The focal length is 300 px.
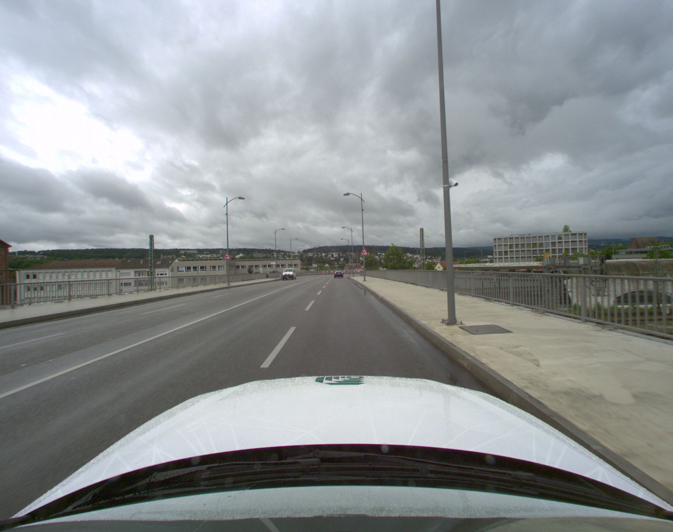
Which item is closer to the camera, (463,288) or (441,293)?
(463,288)

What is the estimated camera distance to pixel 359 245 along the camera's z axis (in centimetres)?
2900

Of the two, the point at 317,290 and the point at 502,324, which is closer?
the point at 502,324

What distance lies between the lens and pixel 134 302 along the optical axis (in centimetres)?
1483

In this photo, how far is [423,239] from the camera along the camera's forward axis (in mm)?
45882

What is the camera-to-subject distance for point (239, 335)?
6.57 metres

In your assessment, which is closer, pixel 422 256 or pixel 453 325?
pixel 453 325

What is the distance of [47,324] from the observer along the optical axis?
908cm

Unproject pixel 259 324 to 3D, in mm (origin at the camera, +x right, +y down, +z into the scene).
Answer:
(-2038, 1517, 7892)

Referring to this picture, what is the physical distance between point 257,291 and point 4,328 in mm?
11462

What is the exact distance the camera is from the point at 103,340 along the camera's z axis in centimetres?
653

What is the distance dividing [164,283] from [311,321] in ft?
62.3

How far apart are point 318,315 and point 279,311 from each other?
1.71 meters

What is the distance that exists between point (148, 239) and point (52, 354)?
46822mm

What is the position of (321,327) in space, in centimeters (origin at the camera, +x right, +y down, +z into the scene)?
(-35, 148, 727)

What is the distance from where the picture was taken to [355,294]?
52.4ft

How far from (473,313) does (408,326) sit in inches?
72.7

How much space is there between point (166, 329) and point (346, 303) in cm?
646

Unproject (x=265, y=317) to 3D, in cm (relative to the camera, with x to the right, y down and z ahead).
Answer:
(-209, 152, 889)

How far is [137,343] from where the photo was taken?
6021mm

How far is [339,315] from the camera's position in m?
8.87

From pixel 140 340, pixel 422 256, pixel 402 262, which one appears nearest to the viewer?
pixel 140 340

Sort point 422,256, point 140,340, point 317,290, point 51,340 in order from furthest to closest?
1. point 422,256
2. point 317,290
3. point 51,340
4. point 140,340
